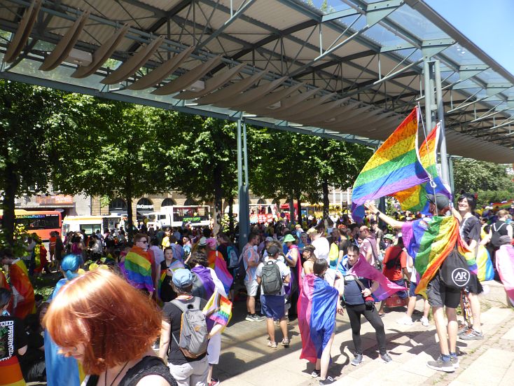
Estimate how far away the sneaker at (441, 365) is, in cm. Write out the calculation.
Opposite edges: (427, 362), (455, 368)
Real size across the view ≈ 30.6 cm
Size in pixels = √((455 − 427)² + (368 − 362)²) = 29 px
Focal length ≈ 360 px
Depth = focal length × real size / size in pixels = 360 × 30.6 / 29 = 379.9 cm
